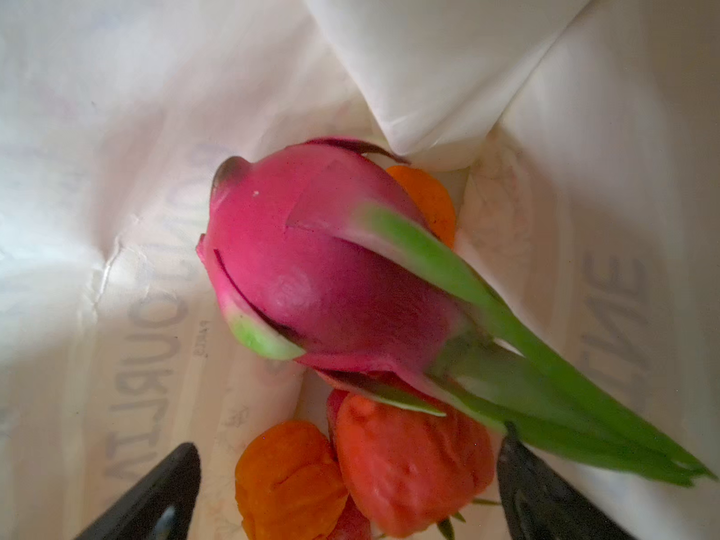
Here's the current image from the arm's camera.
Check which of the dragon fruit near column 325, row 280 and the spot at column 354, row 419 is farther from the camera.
The spot at column 354, row 419
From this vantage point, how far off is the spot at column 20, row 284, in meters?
Approximately 0.102 meters
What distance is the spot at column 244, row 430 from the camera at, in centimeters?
Approximately 18.3 centimeters
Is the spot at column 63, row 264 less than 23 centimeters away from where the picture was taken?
Yep
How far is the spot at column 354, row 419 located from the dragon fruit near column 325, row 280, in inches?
Approximately 2.1 inches
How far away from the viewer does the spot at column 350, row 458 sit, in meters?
Approximately 0.106 meters
